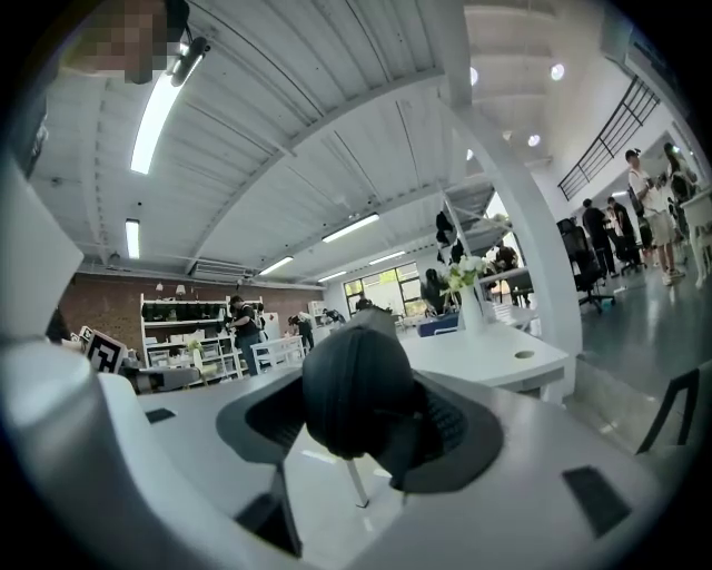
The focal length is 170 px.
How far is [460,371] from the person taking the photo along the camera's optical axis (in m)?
0.433

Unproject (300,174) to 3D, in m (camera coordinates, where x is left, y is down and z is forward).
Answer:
(0.817, -1.588, 2.070)

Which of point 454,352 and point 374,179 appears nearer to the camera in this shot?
point 454,352

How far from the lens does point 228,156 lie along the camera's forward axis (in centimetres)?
140.9

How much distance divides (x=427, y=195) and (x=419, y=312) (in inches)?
148.99

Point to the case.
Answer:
(354, 384)

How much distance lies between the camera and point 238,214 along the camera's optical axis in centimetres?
244.6

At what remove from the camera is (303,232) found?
3576 mm

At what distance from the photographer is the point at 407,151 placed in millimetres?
1999

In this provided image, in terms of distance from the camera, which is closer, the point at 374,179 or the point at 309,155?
the point at 309,155

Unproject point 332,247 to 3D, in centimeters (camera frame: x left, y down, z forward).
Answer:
(76.0, -110.0, 475.5)

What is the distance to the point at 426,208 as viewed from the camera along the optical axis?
366.3cm

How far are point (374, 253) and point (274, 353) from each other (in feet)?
12.790

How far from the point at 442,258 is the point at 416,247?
2.475 meters

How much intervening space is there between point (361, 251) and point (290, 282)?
8.497 ft

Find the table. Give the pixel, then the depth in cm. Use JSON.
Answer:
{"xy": [490, 351], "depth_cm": 48.8}

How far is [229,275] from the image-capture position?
3.949 meters

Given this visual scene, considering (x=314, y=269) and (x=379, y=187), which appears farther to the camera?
(x=314, y=269)

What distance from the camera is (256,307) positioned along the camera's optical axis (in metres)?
4.453
